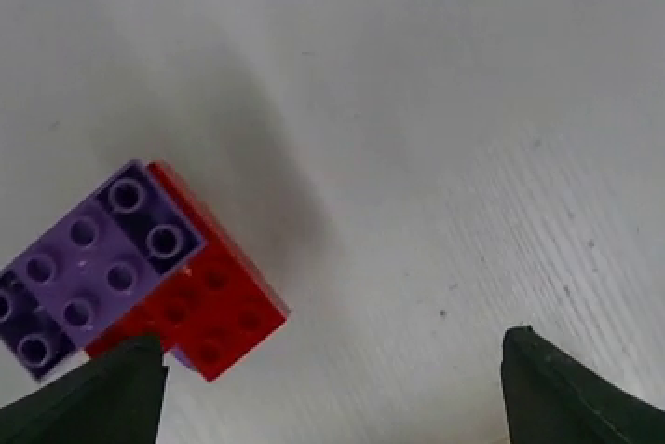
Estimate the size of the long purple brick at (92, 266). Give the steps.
Physical span ≈ 6.1 cm
Edge pixels: (4, 341), (171, 201)
Span in pixels = √((171 − 4)² + (341 − 201)²) = 218 px
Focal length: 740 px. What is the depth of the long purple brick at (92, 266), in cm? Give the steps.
Distance = focal length × physical span / span in pixels = 740 × 6.1 / 218 = 20.7 cm
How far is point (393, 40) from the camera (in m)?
0.275
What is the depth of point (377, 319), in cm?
28.4
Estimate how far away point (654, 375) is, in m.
0.286
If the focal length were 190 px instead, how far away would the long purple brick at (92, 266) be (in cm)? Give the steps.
Distance = focal length × physical span / span in pixels = 190 × 6.1 / 218 = 5.3 cm
